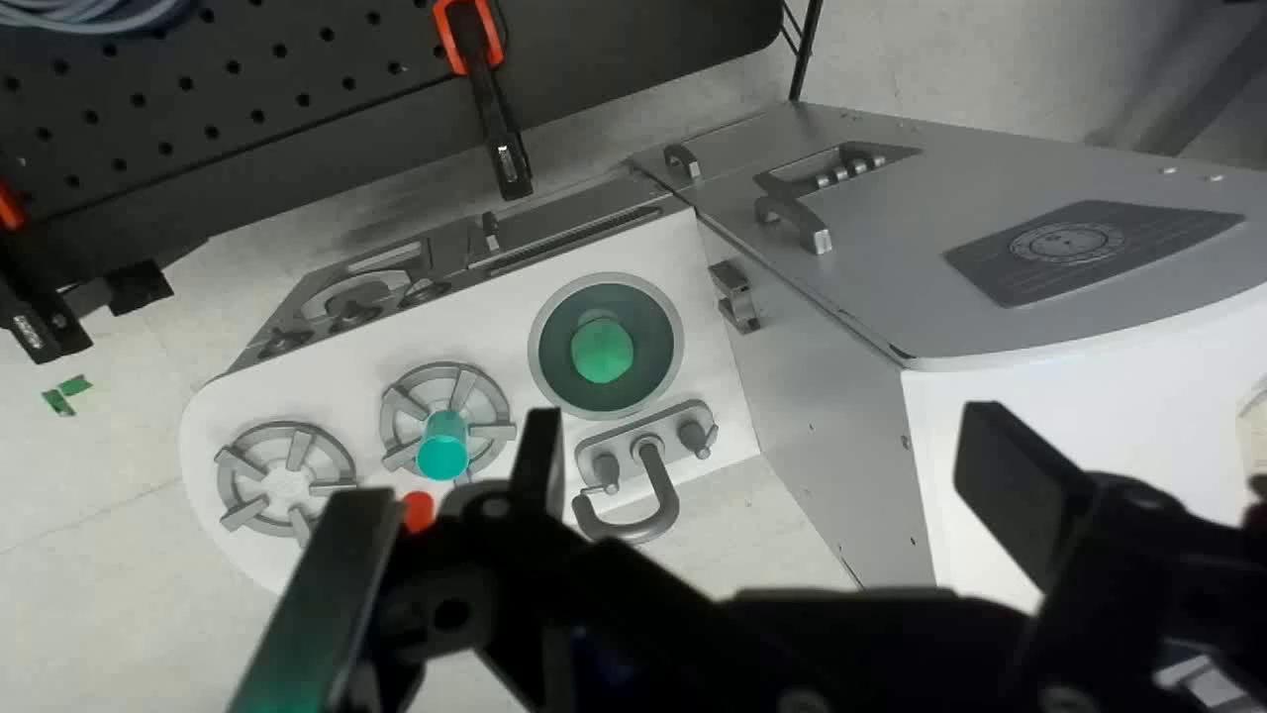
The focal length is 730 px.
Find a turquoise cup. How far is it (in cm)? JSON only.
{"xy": [441, 450], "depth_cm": 66.8}
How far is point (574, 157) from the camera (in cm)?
109.3
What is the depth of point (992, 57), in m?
1.146
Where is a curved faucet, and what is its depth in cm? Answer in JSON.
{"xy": [662, 482], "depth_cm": 70.4}
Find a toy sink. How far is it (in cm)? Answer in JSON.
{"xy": [651, 378], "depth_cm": 76.7}
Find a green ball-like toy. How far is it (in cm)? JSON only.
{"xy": [601, 351], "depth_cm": 75.4}
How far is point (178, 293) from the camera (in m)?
1.064
